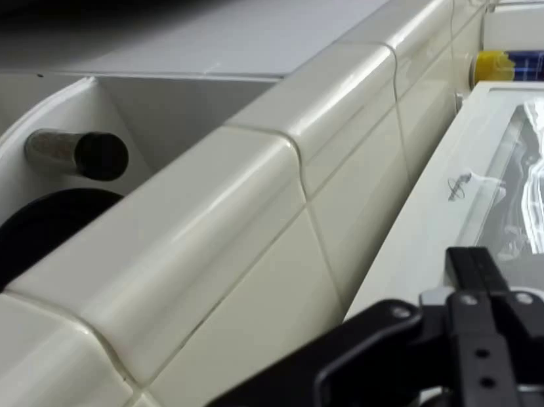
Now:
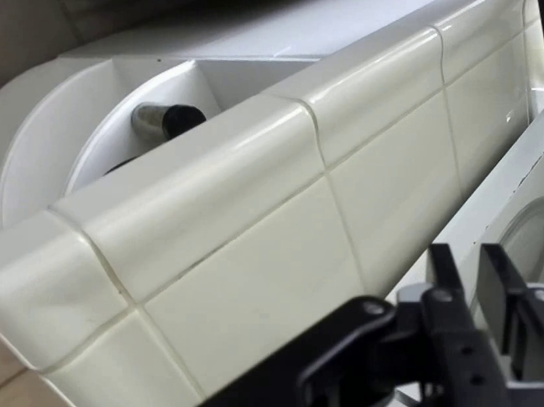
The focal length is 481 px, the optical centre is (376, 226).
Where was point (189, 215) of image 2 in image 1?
[189, 276]
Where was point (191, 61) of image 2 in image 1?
[90, 78]
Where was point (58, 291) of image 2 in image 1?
[61, 397]
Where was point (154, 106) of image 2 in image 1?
[56, 134]
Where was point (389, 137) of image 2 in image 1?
[357, 158]
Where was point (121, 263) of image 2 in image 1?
[126, 346]
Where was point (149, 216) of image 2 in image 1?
[151, 286]
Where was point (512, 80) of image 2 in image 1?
[444, 89]
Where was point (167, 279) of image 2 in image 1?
[170, 351]
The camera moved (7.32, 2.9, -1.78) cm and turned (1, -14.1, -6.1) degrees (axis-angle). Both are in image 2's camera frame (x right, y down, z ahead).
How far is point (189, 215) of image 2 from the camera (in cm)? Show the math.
Same point in image 1: (189, 276)
Lens distortion: small
Without the rotation = (189, 276) rotated by (-1, 14.1, 6.1) degrees = (311, 268)
Disparity in x = 311 − 189 = 122 px
Pixels from centre = 311 − 376 = -65 px
Depth = (focal length × move right − pixels from centre × move ahead) / disparity = (481 × 7.32 − (-65) × (-1.78)) / 122 = (3520.92 − 115.7) / 122 = 3405.22 / 122 = 27.9 cm
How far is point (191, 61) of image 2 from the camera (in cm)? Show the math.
Same point in image 1: (90, 78)
Lens distortion: small
Without the rotation = (90, 78) rotated by (-1, 14.1, 6.1) degrees = (248, 81)
Disparity in x = 248 − 191 = 57 px
Pixels from centre = 248 − 376 = -128 px
Depth = (focal length × move right − pixels from centre × move ahead) / disparity = (481 × 7.32 − (-128) × (-1.78)) / 57 = (3520.92 − 227.84) / 57 = 3293.08 / 57 = 57.8 cm
